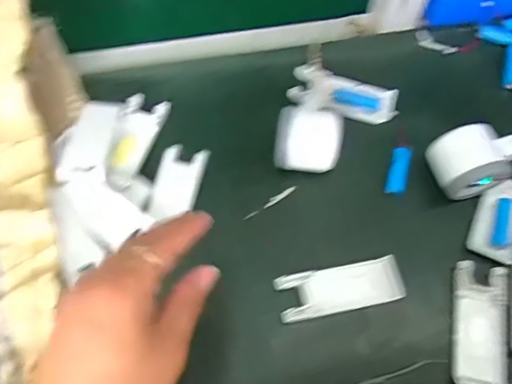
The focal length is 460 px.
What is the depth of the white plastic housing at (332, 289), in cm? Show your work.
Edges: (281, 313), (405, 287)
Actual span ≈ 11.3 cm
Span in the image = √((405 - 281)² + (313 - 287)²) = 127 px
Distance from the camera = focal length · actual span / span in the image = 460 · 11.3 / 127 = 40.9 cm
